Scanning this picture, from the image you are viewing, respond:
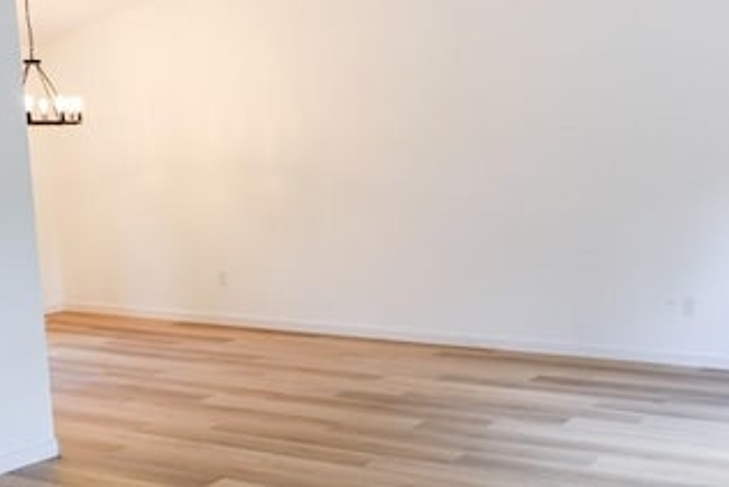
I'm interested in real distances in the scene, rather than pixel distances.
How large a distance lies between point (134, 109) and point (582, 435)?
4866 millimetres

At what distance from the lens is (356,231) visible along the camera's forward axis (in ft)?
23.5

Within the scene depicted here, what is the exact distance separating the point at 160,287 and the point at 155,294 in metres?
0.09

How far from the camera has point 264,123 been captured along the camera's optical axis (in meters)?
7.46

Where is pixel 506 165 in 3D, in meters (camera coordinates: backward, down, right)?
(-6.49, -0.51, 0.93)

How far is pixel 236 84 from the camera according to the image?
754 centimetres

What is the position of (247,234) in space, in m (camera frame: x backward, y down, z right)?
(-7.68, -0.06, -0.87)

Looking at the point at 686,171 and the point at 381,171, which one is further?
the point at 381,171

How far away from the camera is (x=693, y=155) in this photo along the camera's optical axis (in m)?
5.81

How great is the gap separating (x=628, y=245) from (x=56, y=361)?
3816mm

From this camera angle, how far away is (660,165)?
592 cm

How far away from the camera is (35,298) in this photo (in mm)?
4575

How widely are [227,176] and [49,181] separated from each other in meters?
1.95

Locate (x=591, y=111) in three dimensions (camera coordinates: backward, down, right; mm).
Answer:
(-6121, -814, 1410)

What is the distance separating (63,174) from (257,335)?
2.45m

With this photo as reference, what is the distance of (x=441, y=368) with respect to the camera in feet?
20.2

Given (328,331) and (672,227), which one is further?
(328,331)

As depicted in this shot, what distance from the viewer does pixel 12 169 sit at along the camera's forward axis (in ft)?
14.6

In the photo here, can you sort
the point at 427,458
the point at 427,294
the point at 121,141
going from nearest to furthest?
1. the point at 427,458
2. the point at 427,294
3. the point at 121,141

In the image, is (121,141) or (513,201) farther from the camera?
(121,141)

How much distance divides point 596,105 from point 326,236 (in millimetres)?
2243

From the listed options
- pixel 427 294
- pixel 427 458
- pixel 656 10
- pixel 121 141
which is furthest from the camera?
pixel 121 141

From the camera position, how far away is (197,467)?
14.5ft
